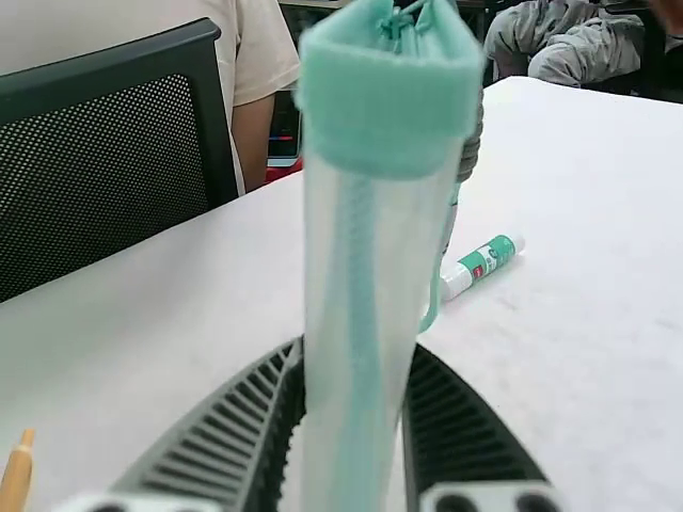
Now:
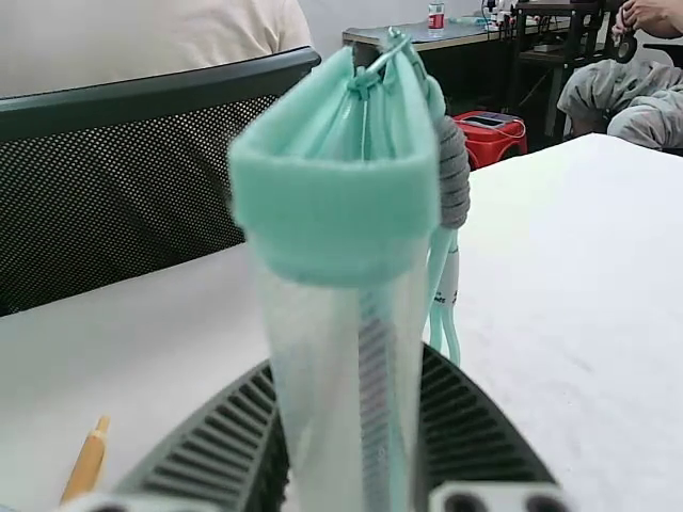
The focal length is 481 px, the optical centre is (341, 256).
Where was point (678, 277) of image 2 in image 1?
[593, 211]
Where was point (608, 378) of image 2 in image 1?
[531, 316]
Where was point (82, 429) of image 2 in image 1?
[7, 445]
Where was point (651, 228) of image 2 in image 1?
[567, 166]
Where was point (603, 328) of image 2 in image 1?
[524, 268]
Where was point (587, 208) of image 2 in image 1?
[507, 153]
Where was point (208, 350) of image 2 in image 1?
[135, 345]
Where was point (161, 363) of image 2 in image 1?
[85, 365]
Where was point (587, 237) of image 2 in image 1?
[507, 181]
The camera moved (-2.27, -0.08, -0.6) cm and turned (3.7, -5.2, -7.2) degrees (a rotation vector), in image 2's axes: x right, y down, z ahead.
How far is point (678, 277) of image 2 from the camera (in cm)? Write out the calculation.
Same point in image 1: (593, 211)
Lens distortion: small
Without the rotation = (593, 211) rotated by (-3.7, 5.2, 7.2) degrees = (653, 277)
Shift in x = 653 - 678 = -25 px
Pixels from centre = 653 - 341 = 312 px
Depth = (focal length * move right - pixels from centre * move ahead) / shift = (481 * (-2.27) - 312 * (-0.6)) / (-25) = (-1091.87 - (-187.2)) / (-25) = -904.67 / (-25) = 36.2 cm
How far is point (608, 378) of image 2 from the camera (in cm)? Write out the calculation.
Same point in image 1: (531, 316)
Lens distortion: small
Without the rotation = (531, 316) rotated by (-3.7, 5.2, 7.2) degrees = (574, 378)
Shift in x = 574 - 608 = -34 px
Pixels from centre = 574 - 341 = 233 px
Depth = (focal length * move right - pixels from centre * move ahead) / shift = (481 * (-2.27) - 233 * (-0.6)) / (-34) = (-1091.87 - (-139.8)) / (-34) = -952.07 / (-34) = 28.0 cm
